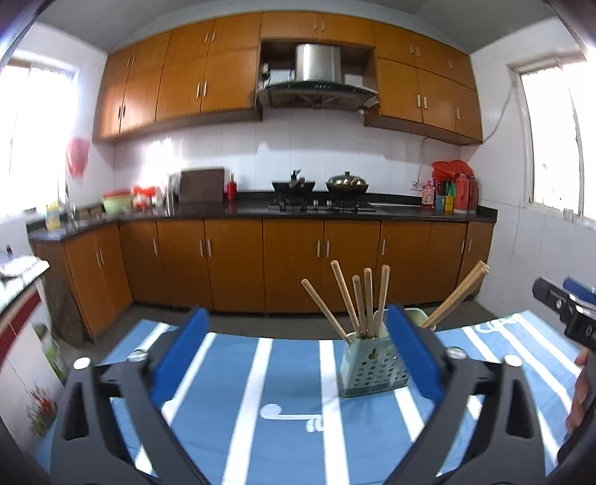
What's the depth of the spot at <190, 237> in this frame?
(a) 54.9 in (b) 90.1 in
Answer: (a) 54.9 in
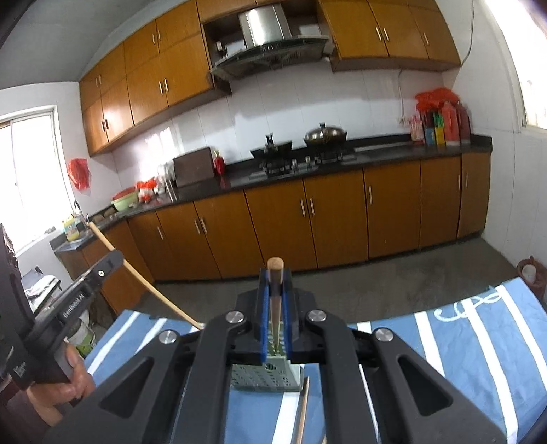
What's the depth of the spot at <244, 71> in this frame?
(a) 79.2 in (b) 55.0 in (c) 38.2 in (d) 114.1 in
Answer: (b) 55.0 in
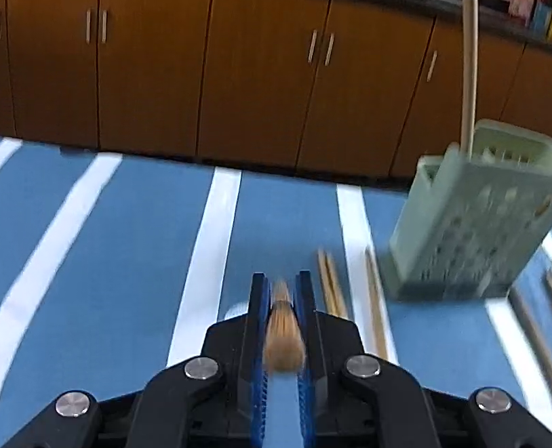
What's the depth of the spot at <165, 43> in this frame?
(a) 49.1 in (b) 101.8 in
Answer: (a) 49.1 in
